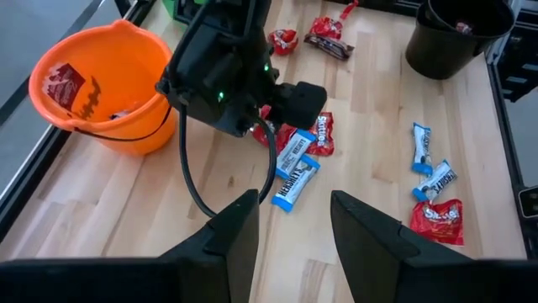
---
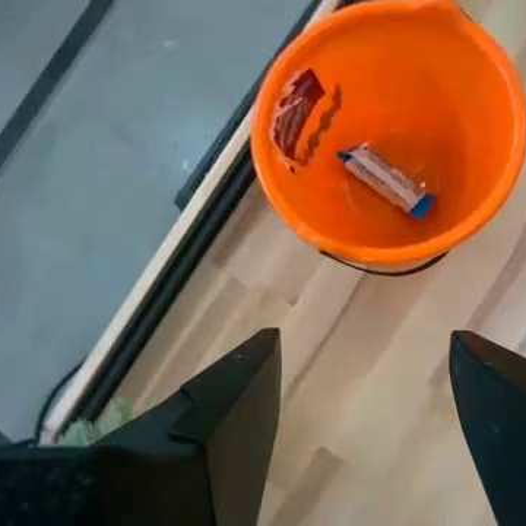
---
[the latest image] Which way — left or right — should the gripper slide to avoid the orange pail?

Left.

